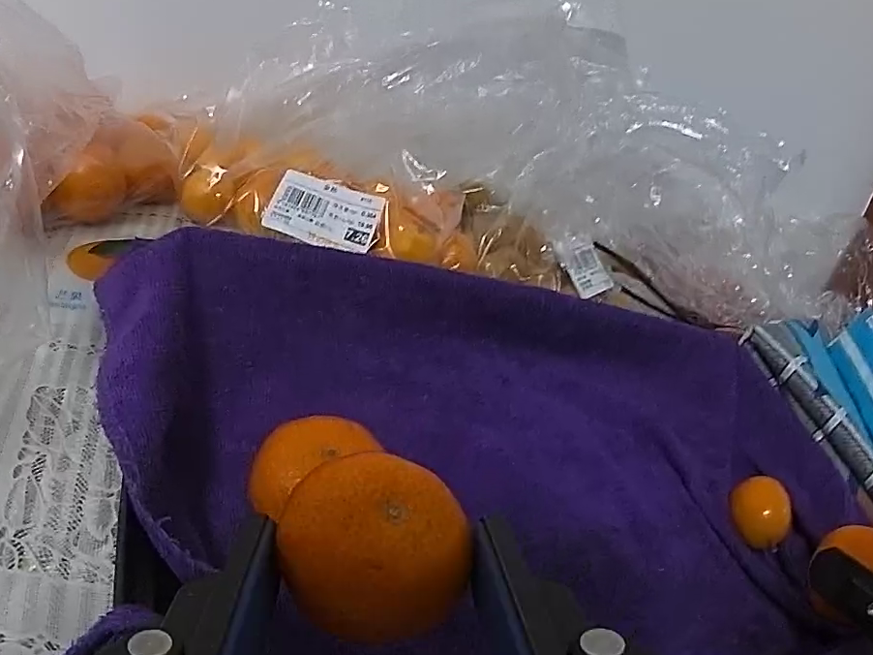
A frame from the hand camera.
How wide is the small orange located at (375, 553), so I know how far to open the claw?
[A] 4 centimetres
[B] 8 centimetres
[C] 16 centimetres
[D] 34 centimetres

A

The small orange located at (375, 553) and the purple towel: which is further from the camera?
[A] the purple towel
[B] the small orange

A

